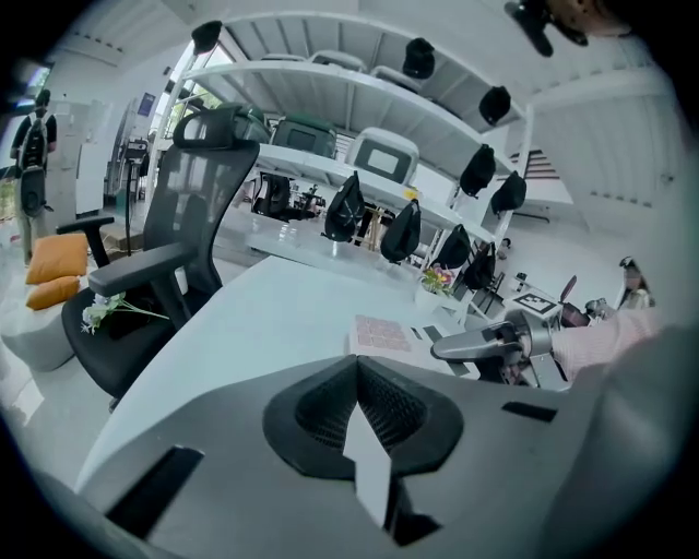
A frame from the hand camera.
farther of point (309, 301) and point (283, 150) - Point (283, 150).
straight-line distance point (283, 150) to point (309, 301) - 598 millimeters.
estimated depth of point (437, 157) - 906 millimeters.
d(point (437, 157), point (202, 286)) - 1483 millimeters.
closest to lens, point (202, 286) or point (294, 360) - Point (294, 360).
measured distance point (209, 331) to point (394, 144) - 865 millimeters.
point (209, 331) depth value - 182 millimeters.
